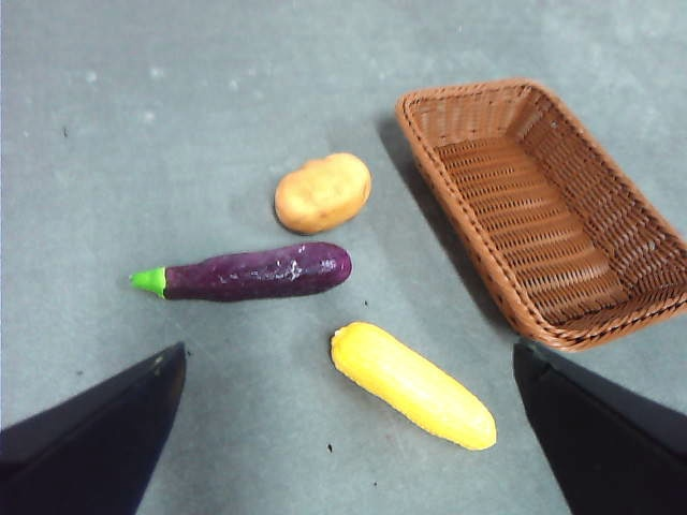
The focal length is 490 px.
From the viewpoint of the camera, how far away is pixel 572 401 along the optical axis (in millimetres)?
104

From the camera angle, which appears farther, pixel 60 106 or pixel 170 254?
pixel 60 106

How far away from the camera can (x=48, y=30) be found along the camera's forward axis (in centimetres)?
54.1

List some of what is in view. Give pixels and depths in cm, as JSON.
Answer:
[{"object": "corn", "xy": [413, 385], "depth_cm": 34.2}]

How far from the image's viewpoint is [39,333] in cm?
35.3

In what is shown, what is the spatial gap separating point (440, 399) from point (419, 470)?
5.4 cm

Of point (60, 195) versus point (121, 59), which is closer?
point (60, 195)

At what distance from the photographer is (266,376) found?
0.365 meters

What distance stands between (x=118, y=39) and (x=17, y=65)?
0.355 feet

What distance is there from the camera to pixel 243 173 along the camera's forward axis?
1.565ft

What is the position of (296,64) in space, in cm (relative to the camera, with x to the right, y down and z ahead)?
(-6.6, -23.4, 59.0)

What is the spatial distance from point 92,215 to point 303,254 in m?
0.188

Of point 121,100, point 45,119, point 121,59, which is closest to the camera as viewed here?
point 45,119

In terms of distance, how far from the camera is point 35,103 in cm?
47.7

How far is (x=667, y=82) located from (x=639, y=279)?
1.476 feet

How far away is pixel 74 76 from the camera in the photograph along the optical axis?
1.664ft

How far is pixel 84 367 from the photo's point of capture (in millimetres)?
345

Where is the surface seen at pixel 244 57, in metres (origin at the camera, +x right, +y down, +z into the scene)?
(-0.127, -0.238, 0.579)
